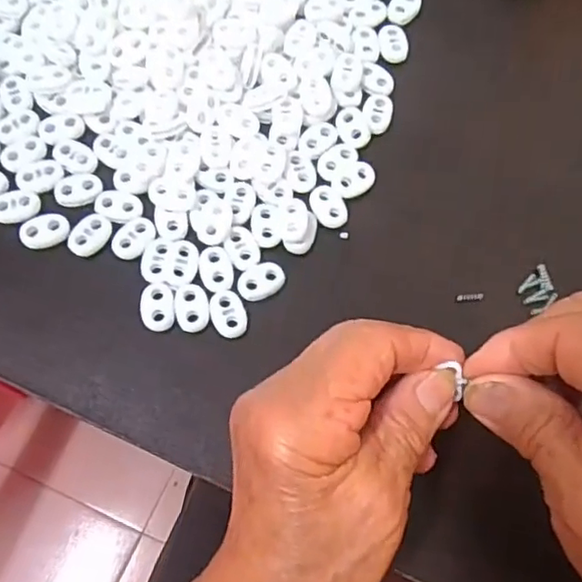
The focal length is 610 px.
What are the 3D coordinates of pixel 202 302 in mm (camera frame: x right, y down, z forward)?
(-40, 5, 280)

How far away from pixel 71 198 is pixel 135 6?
10.5 cm

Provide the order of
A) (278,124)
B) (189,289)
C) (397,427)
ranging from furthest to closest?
1. (278,124)
2. (189,289)
3. (397,427)

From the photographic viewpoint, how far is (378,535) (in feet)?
0.588

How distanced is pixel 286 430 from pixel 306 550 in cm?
3.5

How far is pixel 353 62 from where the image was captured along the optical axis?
326 millimetres

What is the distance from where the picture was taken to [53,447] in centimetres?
99.5

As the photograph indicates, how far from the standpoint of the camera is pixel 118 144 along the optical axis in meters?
0.306

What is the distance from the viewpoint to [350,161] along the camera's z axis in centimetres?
31.2

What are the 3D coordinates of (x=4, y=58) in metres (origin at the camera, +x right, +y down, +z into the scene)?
(-0.146, -0.118, 0.318)

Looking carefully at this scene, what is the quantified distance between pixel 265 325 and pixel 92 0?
0.191 meters

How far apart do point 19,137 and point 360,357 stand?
216mm

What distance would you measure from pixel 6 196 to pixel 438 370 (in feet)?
0.705

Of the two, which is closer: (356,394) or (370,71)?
(356,394)

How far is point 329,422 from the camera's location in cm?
17.6

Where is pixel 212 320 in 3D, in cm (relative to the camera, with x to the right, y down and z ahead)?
(-3.5, 1.3, 27.7)

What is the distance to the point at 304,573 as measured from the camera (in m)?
0.175

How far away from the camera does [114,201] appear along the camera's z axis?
29.6 centimetres

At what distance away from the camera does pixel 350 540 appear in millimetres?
177

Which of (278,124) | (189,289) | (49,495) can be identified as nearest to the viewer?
(189,289)

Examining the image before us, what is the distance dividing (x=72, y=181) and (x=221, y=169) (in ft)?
0.237

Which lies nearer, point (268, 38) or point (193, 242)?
point (193, 242)
